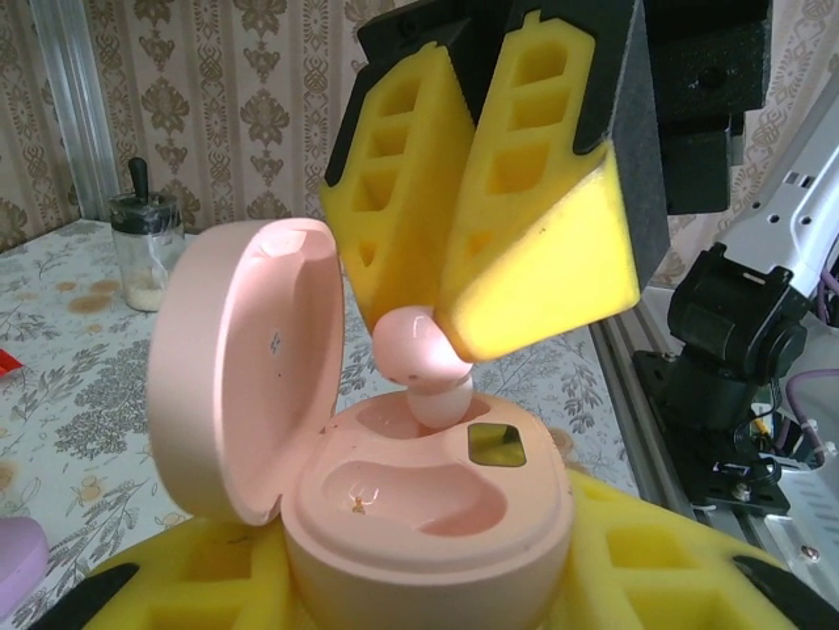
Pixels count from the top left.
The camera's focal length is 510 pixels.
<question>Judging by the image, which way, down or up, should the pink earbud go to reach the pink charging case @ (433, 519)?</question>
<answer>down</answer>
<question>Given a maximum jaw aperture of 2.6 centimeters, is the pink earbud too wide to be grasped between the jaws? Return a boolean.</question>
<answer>false</answer>
